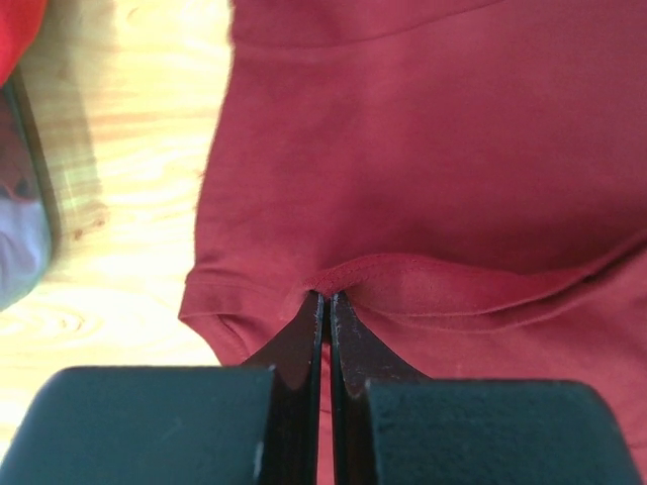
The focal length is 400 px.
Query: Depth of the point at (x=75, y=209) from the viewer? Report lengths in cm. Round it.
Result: Roughly 25cm.
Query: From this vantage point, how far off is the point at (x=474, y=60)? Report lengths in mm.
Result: Roughly 172mm.
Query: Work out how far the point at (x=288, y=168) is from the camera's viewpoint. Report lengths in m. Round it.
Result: Roughly 0.21m.
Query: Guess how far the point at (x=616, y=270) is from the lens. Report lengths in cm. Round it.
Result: Roughly 18cm.
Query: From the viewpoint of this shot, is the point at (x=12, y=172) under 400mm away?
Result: Yes.
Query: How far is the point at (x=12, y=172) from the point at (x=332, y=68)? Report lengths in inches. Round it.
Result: Roughly 7in.
